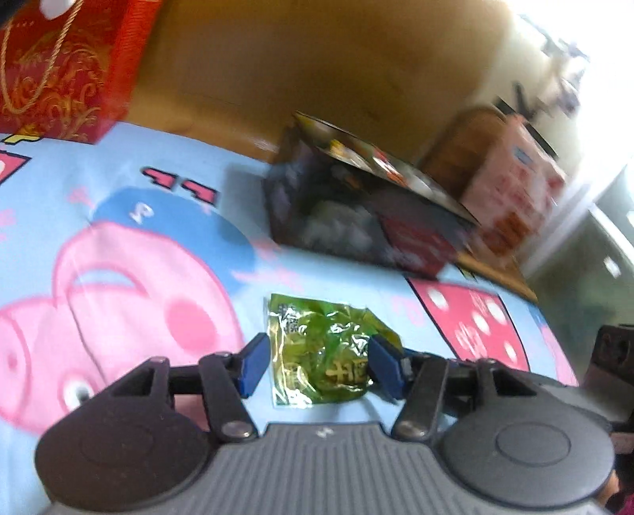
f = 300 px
Prompt: Can the camera see the shiny green snack packet right now?
Response: yes

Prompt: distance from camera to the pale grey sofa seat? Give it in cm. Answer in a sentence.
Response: I don't see a pale grey sofa seat.

Prompt: What is the distance between the point at <137, 104> and the point at <370, 249>, measured point to point? Give it in cm. Answer in a sentence.
Response: The estimated distance from the point at <370, 249> to the point at <137, 104> is 33.4 cm.

Prompt: What is the distance between the camera and the light blue sheet near <131, 157>? Give it in cm. Answer in a sentence.
Response: The camera sees the light blue sheet near <131, 157> at a depth of 21.9 cm.

